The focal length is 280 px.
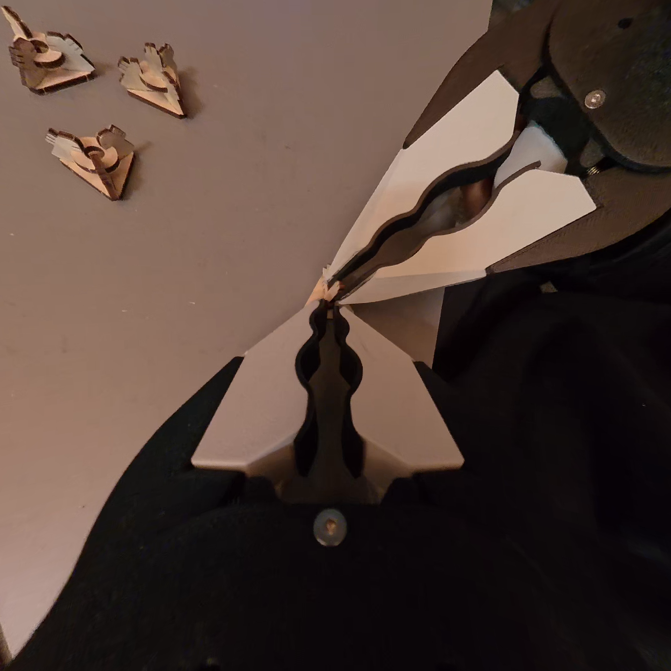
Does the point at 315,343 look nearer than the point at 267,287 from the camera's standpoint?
Yes

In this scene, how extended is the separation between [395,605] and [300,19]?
1.045 feet

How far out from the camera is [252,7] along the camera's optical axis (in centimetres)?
19.3

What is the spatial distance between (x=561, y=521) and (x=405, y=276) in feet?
0.52

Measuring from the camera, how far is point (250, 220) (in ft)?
0.51

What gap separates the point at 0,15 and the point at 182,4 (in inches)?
3.65

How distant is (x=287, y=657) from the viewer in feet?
0.12

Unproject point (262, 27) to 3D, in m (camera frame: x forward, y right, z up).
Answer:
(0.192, -0.050, 0.210)

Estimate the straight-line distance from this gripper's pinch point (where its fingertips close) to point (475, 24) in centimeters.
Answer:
35.4

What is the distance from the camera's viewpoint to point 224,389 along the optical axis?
0.08 m

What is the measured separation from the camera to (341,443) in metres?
0.14

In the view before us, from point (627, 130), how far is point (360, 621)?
0.498 feet

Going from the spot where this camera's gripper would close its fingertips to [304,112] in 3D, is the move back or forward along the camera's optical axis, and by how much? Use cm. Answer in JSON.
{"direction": "forward", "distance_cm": 3.4}

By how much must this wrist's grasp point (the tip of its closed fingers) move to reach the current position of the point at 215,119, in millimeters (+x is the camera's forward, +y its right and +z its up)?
(11, -70, 111)

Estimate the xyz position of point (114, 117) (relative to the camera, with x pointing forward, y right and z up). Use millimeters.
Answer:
(145, -114, 112)

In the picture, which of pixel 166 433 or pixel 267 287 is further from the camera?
pixel 267 287

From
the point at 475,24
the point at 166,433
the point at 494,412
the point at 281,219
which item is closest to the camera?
the point at 166,433

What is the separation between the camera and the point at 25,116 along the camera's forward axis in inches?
5.18

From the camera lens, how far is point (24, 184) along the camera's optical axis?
12.5cm

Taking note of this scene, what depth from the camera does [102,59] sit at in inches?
5.91

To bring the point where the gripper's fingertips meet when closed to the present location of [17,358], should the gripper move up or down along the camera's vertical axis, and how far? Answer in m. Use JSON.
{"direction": "down", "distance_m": 0.024}

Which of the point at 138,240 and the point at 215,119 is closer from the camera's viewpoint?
the point at 138,240

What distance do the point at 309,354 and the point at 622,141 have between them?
0.416 ft

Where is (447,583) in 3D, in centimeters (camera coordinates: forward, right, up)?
(4.4, 1.7, -3.9)

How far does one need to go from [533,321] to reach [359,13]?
28.3 centimetres

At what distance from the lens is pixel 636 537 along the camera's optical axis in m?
0.13

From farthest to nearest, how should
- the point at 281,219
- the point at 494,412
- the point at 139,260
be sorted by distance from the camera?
the point at 494,412, the point at 281,219, the point at 139,260
